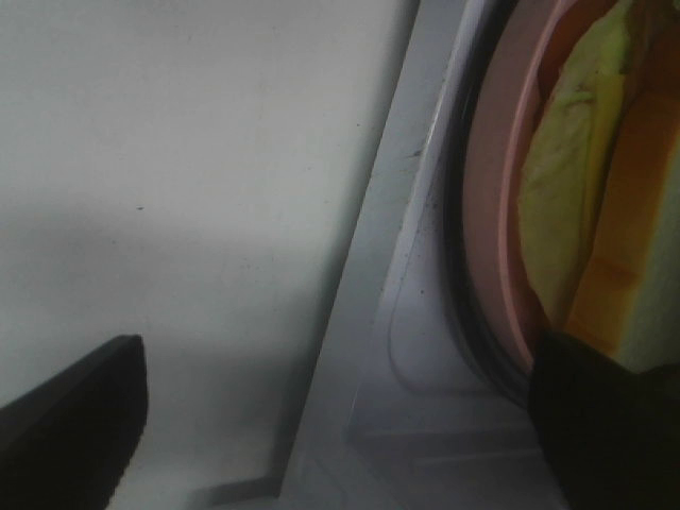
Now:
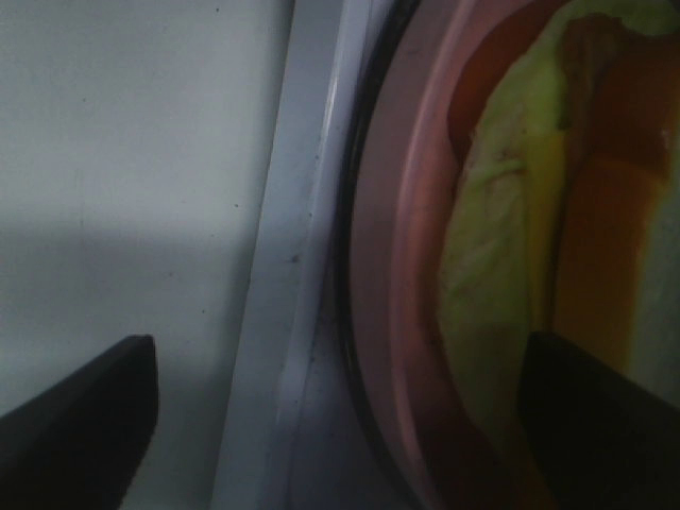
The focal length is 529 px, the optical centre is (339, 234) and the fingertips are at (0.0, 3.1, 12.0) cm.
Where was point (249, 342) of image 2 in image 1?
[371, 218]
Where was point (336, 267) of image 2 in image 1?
[446, 160]
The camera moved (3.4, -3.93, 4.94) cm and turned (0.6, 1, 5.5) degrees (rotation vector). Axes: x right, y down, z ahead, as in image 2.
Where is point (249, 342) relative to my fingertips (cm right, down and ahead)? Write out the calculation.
In image 1: (371, 218)
Lens distortion: small
With the camera's turn undone = (371, 218) rotated by (-0.6, -1, -5.5) degrees = (360, 221)
Disparity in y = 221 − 342 = -121 px
Pixels from centre = 221 − 234 = -13 px
Depth = (focal length × move down − pixels from centre × move ahead) / disparity = (529 × (-3.93) − (-13) × 4.94) / (-121) = (-2078.97 − (-64.22)) / (-121) = -2014.75 / (-121) = 16.7 cm
Right of the camera = (x − centre x) × depth / focal length = (249 − 339) × 16.7 / 529 = -2.8 cm
Down from the camera = (y − centre y) × depth / focal length = (342 − 234) × 16.7 / 529 = 3.4 cm
From the fingertips = (right, down, depth) − fingertips = (-2.8, 3.4, 16.7) − (0.0, 3.1, 12.0) = (-2.8, 0.3, 4.7) cm
Is that point where the fingertips would close? no
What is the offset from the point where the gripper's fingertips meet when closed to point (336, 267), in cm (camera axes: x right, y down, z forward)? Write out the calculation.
In image 1: (446, 160)
Lens distortion: small
With the camera's turn undone = (446, 160) rotated by (-0.6, -1, -5.5) degrees = (429, 156)
Disparity in y = 156 − 267 = -111 px
Pixels from centre = 156 − 234 = -78 px
Depth = (focal length × move down − pixels from centre × move ahead) / disparity = (529 × (-3.93) − (-78) × 4.94) / (-111) = (-2078.97 − (-385.32)) / (-111) = -1693.65 / (-111) = 15.3 cm
Right of the camera = (x − centre x) × depth / focal length = (336 − 339) × 15.3 / 529 = -0.1 cm
Down from the camera = (y − centre y) × depth / focal length = (267 − 234) × 15.3 / 529 = 1.0 cm
From the fingertips = (right, down, depth) − fingertips = (-0.1, 1.0, 15.3) − (0.0, 3.1, 12.0) = (-0.1, -2.1, 3.3) cm
Is that point where the fingertips would close? no
